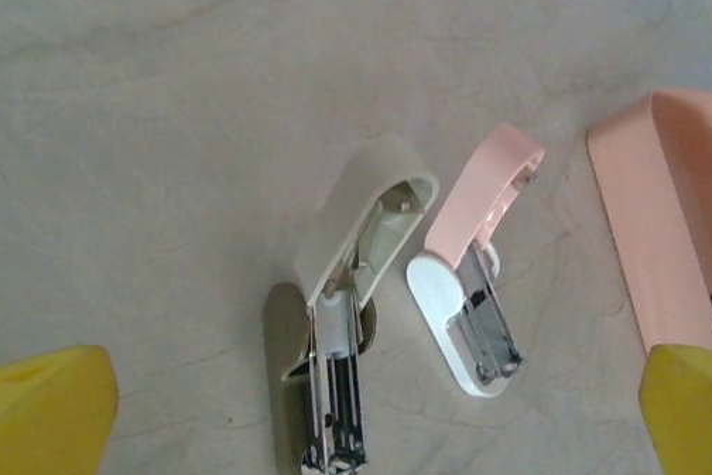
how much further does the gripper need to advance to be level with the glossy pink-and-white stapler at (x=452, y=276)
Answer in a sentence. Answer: Projected onto the approach axis, the distance from the fingertips to the glossy pink-and-white stapler at (x=452, y=276) comes to 93 millimetres.
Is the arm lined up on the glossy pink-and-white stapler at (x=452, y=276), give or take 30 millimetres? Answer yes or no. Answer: No
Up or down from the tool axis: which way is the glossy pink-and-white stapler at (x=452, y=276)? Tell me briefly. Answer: The gripper should go down.
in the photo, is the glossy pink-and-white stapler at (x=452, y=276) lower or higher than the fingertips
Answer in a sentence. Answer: In the photo, the glossy pink-and-white stapler at (x=452, y=276) appears higher than the fingertips.
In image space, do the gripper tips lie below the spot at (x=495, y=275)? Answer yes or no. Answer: Yes.
